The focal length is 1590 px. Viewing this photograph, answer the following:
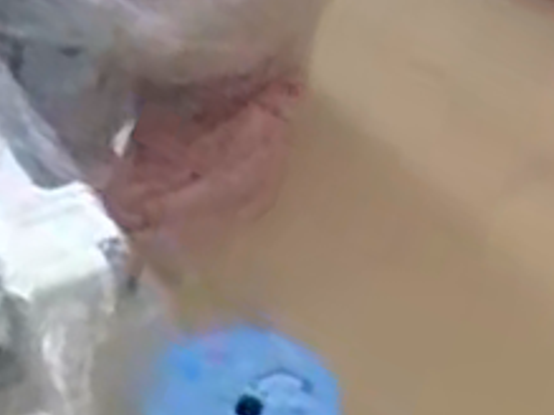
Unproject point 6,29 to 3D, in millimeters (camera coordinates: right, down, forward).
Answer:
(-271, -179, 1583)

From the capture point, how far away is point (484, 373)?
2472mm

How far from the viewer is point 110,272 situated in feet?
4.257

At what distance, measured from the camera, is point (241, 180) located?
2228mm

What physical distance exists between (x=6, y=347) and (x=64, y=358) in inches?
1.87

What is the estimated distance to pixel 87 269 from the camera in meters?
1.302

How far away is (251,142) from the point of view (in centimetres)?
218.7

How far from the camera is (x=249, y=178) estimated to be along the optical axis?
2245 millimetres

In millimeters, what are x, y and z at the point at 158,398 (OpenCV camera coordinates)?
(-132, 212, 1754)

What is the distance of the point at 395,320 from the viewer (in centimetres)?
252.6

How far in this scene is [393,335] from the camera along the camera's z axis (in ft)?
8.275

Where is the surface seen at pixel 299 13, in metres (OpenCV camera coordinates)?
(0.029, -0.255, 2.101)

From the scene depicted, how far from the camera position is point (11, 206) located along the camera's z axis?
4.397 ft
